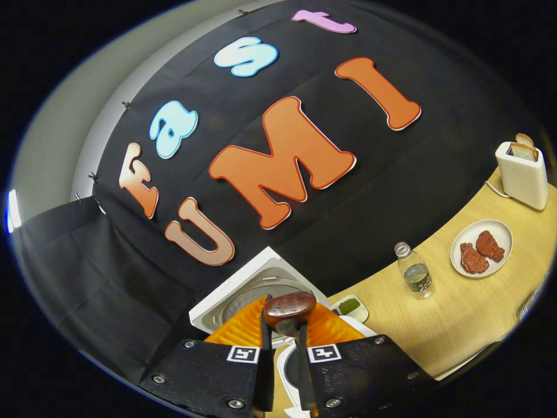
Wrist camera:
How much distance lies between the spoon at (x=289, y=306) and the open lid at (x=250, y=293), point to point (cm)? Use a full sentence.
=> In the real scene, the spoon at (x=289, y=306) and the open lid at (x=250, y=293) are separated by 20.2 cm, point to point.
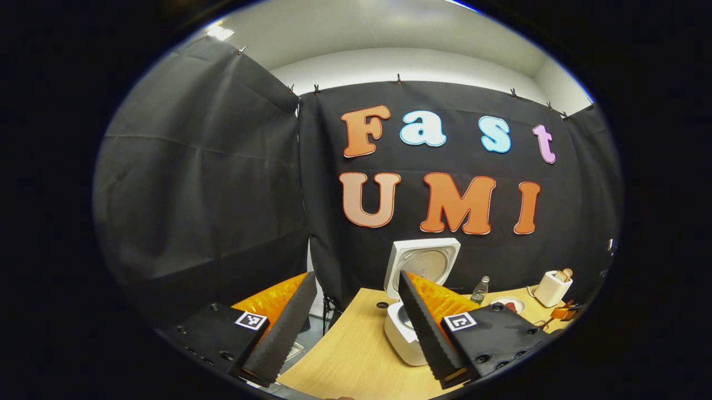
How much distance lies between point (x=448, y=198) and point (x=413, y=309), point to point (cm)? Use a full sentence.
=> In the real scene, point (x=448, y=198) and point (x=413, y=309) are separated by 74.6 cm, point to point.
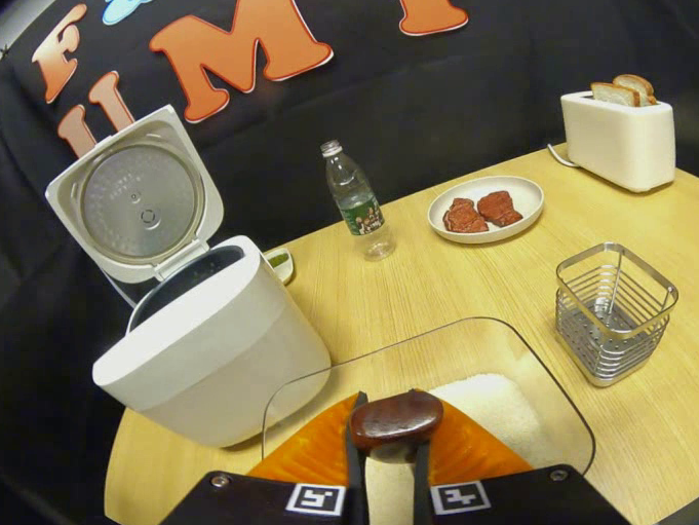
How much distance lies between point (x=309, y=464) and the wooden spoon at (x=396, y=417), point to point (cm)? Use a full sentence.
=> In the real scene, point (x=309, y=464) and the wooden spoon at (x=396, y=417) are separated by 3.6 cm, point to point.
